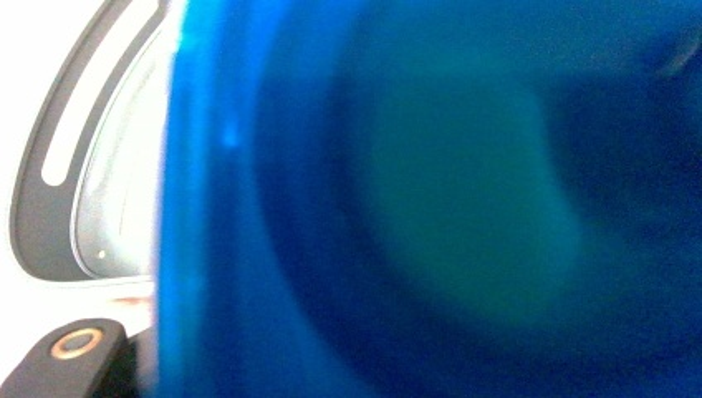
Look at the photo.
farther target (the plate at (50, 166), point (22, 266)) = plate at (50, 166)
